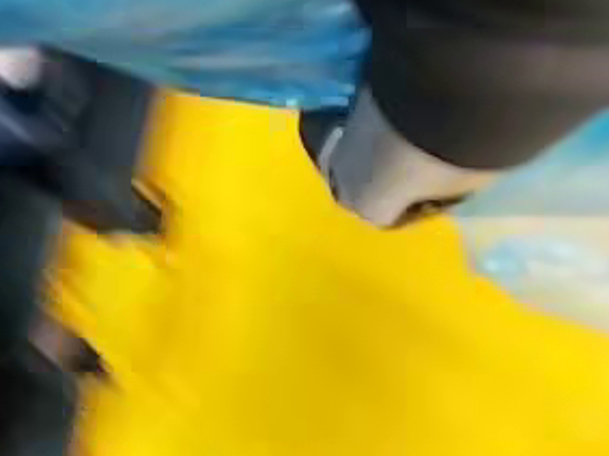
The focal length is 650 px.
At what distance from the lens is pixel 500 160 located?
8.1 cm

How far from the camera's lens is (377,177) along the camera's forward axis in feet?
0.31

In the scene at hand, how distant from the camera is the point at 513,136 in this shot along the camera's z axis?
0.08 m

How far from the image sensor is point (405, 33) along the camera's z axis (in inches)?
2.57

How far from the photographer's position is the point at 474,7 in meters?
0.06

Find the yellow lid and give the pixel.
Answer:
(401, 454)

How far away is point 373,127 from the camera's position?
0.280 feet

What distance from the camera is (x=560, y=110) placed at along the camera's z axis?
0.07 meters

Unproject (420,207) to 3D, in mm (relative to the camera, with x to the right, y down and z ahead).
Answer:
(19, -4, 108)

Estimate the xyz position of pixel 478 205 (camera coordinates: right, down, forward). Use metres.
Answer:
(0.031, -0.004, 0.116)

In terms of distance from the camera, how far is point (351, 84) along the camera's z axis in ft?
0.32
